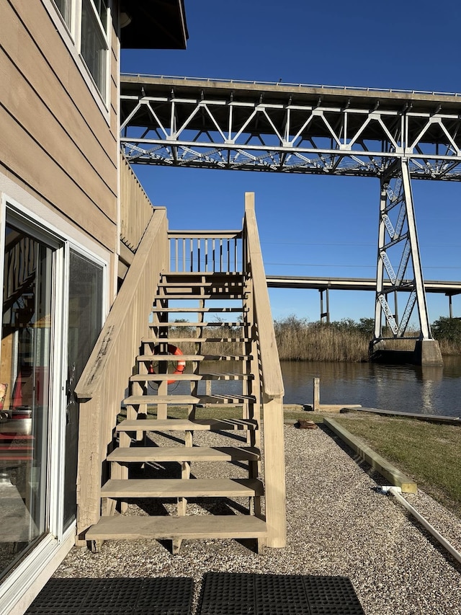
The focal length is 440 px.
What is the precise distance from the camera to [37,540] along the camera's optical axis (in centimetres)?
247

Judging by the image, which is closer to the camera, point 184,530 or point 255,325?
point 184,530

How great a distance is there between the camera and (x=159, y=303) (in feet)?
17.0

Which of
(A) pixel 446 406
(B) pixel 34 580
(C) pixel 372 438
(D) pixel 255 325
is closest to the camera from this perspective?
(B) pixel 34 580

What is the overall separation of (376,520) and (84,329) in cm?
259

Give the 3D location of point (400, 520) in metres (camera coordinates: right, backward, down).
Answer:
(1.24, -3.20, 1.55)

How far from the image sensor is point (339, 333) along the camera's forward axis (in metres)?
26.1

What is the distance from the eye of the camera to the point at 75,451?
3.07 meters

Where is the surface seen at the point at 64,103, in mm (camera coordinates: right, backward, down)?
(-1087, -2879, -1334)

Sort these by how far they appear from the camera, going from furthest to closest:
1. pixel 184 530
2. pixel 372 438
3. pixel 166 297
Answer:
pixel 372 438, pixel 166 297, pixel 184 530

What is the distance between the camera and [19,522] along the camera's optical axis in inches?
92.8

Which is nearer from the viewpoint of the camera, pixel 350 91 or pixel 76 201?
pixel 76 201

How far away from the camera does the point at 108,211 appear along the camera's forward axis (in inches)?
156

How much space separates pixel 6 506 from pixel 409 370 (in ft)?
65.8

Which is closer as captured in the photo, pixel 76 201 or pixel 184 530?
pixel 184 530

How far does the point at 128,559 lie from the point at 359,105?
20752 mm

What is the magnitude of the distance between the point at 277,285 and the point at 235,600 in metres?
31.4

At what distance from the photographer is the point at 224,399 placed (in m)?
4.09

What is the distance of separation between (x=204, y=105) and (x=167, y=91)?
1.67 metres

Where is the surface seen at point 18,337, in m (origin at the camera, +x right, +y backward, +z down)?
(-1.20, -2.50, 0.17)

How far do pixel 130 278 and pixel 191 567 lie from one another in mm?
2248

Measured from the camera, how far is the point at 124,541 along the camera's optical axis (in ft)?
9.23

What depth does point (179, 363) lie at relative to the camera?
6.44 meters
